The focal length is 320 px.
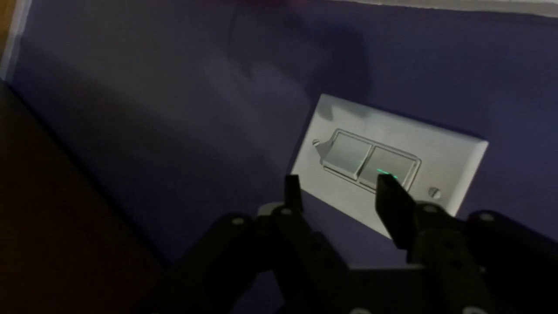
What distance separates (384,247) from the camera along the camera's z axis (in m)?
0.221

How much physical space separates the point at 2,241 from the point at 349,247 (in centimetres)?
31.4

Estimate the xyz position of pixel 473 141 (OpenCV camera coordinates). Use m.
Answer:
(0.115, -0.011, 0.190)

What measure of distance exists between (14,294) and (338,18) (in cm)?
33.8

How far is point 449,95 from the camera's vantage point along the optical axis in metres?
0.204

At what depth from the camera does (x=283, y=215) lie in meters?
0.123

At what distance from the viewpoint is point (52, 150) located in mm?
553

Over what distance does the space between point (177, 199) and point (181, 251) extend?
5.8 centimetres

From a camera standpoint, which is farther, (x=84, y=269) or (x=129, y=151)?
(x=129, y=151)

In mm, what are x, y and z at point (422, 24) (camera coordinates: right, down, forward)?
(96, -92, 218)

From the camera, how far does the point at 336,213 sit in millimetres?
244

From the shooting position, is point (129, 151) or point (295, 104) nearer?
point (295, 104)

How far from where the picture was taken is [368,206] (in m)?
0.226

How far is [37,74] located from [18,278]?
0.661m

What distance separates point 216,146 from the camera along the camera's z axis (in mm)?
337

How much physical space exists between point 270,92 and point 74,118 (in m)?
0.461

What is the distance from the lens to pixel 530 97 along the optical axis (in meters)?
0.178

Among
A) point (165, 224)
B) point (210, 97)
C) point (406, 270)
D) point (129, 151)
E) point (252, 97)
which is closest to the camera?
point (406, 270)

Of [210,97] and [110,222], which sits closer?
[210,97]

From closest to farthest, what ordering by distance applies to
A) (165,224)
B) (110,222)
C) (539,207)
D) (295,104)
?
(539,207), (295,104), (165,224), (110,222)

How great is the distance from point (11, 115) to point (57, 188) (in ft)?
1.064

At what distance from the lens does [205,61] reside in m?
0.359

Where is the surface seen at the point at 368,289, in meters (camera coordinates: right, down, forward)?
(0.022, 0.033, 0.081)
